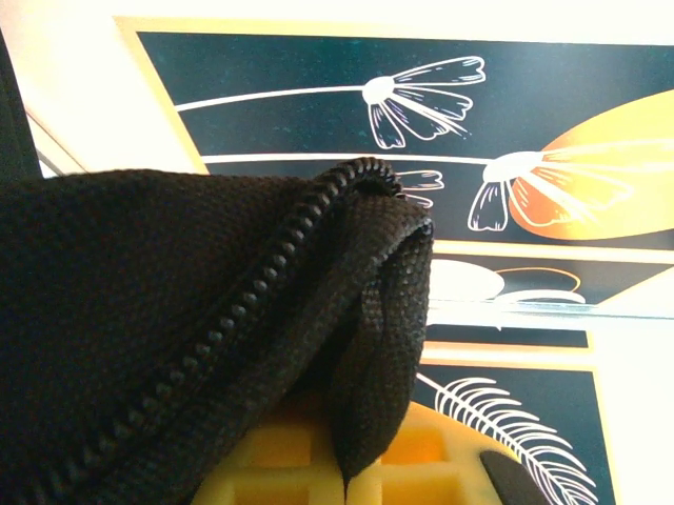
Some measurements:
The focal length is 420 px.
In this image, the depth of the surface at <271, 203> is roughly 6.3 centimeters.
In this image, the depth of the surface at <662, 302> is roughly 72.8 centimeters.
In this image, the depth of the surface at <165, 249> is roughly 5.8 centimeters.
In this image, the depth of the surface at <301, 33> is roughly 27.0 centimeters.
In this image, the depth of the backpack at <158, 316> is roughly 5.6 centimeters.
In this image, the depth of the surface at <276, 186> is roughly 6.4 centimeters.
